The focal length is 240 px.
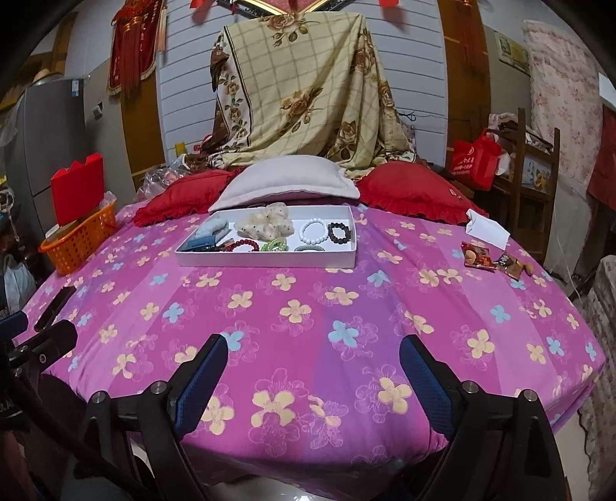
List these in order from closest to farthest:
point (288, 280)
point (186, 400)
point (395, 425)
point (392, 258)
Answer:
point (186, 400)
point (395, 425)
point (288, 280)
point (392, 258)

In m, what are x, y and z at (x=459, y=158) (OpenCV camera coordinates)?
(0.872, -0.668, 1.062)

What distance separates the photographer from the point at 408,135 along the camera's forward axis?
3.634 ft

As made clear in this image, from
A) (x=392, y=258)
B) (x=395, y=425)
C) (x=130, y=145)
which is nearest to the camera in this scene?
(x=395, y=425)

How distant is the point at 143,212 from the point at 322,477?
90.4 centimetres

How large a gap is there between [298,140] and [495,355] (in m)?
1.074

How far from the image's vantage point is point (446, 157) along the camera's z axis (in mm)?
1166

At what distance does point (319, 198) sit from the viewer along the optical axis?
664 mm

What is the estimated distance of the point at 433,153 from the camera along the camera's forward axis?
1165 millimetres

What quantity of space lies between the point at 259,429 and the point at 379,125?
1259 mm

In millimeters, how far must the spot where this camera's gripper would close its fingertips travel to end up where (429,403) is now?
72

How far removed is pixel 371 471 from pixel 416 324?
0.182 m

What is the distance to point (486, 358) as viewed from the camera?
0.698ft

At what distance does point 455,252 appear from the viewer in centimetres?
41.1

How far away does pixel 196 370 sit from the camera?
0.079 meters

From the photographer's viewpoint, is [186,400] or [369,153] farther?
[369,153]

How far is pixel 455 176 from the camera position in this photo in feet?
3.575

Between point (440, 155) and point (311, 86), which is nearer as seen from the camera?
point (311, 86)

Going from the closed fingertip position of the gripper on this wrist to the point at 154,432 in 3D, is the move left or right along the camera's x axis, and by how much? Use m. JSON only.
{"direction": "left", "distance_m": 0.047}

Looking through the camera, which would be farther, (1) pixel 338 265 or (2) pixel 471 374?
(1) pixel 338 265

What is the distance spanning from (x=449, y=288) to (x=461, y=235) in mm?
234

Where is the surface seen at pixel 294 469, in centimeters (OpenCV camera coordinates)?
(-1.3, 16.7, 15.2)

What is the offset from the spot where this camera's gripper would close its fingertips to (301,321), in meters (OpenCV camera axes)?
(-0.012, 0.023, 0.166)

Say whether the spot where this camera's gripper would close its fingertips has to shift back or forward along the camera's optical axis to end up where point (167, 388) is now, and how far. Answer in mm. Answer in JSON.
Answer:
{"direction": "back", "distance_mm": 63}

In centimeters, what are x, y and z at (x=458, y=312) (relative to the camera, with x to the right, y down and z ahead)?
(20.6, 5.3, 28.0)

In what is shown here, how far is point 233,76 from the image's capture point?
2.787 ft

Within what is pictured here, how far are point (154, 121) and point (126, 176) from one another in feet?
1.547
